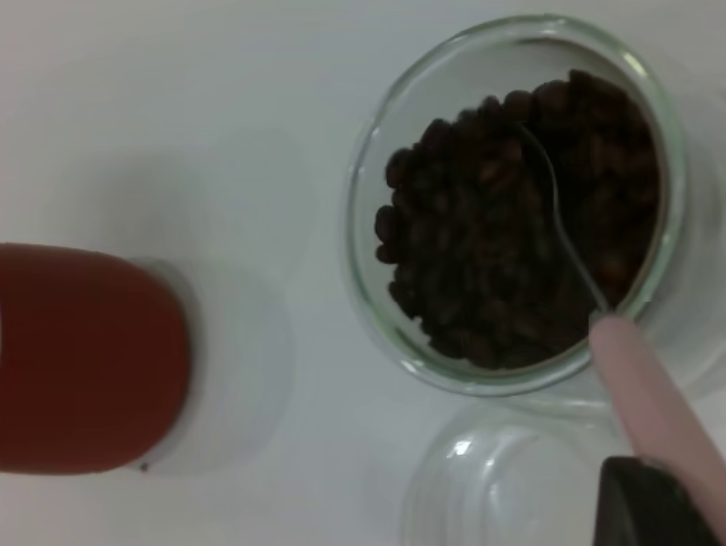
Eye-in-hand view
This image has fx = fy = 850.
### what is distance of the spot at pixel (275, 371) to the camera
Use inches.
I'd say 13.0 in.

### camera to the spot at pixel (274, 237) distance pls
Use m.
Close to 0.341 m.

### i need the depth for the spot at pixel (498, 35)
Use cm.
Close to 20.5 cm.

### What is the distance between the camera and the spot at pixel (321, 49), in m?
Around 0.340 m.

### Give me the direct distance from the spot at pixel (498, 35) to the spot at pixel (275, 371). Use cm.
roughly 17.0 cm

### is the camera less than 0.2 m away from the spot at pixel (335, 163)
No.

